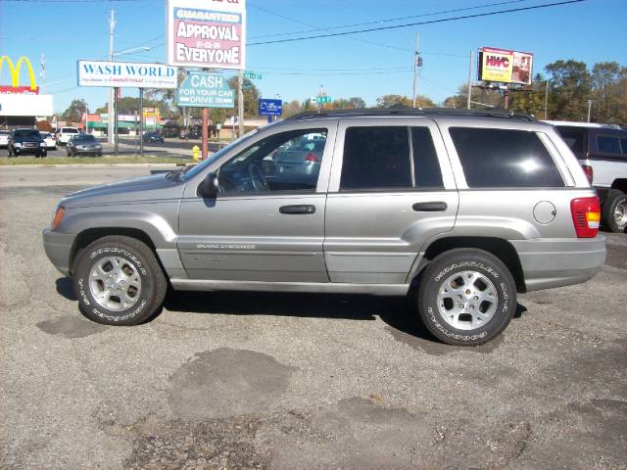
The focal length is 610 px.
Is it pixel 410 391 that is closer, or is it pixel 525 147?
pixel 410 391

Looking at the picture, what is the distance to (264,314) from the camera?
575 centimetres

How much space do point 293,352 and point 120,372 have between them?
131cm

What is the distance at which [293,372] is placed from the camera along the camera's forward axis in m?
4.44

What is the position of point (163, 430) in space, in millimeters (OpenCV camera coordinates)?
(-882, 1147, 3564)

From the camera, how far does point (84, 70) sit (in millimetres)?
34125

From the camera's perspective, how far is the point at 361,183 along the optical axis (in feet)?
16.4

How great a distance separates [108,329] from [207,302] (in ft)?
3.72

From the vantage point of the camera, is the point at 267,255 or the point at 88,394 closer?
the point at 88,394

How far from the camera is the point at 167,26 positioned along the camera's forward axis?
17031 millimetres

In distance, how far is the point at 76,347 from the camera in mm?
4836

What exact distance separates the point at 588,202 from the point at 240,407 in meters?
3.21

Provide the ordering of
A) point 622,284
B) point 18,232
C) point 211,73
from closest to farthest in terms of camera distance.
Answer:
point 622,284, point 18,232, point 211,73

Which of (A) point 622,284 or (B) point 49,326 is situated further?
(A) point 622,284

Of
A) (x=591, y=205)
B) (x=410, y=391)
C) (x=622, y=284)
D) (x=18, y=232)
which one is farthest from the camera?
(x=18, y=232)

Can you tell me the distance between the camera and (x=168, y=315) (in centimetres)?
566

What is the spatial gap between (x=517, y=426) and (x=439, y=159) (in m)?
2.23

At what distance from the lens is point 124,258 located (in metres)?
5.21

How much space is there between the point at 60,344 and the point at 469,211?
3471 mm

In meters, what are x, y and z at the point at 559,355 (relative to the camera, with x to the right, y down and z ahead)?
(2.00, 0.98, 4.92)

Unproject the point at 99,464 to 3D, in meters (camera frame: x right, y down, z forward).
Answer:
(-1.13, 1.21, 3.21)

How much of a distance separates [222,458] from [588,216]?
11.4ft

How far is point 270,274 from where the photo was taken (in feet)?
16.8
